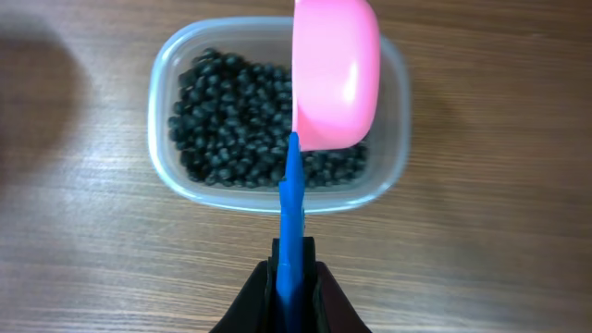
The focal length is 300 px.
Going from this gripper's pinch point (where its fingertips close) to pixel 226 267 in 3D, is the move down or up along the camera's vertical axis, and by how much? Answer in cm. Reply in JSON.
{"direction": "down", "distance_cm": 5.1}

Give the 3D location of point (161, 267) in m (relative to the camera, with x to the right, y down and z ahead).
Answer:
(-0.110, 0.085, 0.250)

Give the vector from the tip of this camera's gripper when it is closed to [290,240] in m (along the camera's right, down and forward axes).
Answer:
(0.000, -0.015, -0.013)

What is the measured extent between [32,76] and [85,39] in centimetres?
5.5

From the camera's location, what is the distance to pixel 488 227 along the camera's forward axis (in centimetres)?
25.5

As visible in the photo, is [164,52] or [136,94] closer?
[164,52]

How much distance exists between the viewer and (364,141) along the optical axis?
22.5 centimetres

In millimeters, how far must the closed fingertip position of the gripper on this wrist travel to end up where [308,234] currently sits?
160

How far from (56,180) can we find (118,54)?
0.121 meters

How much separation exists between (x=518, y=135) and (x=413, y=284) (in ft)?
0.521

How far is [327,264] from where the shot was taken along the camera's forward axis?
25.2 centimetres

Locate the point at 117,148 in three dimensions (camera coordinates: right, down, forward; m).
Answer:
(-0.150, -0.015, 0.254)

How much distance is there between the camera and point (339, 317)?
61mm

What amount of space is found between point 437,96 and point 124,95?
271 mm

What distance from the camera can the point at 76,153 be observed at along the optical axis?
25.4 centimetres

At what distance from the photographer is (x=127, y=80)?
0.844 feet

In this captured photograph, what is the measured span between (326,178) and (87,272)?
0.215 meters

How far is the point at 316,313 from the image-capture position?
6.8 cm

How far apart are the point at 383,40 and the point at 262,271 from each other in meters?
0.161

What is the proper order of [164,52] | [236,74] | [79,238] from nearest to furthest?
1. [164,52]
2. [236,74]
3. [79,238]

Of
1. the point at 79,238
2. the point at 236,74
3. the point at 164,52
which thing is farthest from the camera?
the point at 79,238

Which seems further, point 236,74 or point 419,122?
point 419,122

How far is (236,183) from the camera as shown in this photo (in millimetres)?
206

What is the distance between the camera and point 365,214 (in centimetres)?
25.4

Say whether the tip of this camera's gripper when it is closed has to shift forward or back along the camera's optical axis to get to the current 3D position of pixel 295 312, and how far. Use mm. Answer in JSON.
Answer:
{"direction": "back", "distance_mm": 22}

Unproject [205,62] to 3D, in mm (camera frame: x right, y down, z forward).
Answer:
(-58, -69, 200)
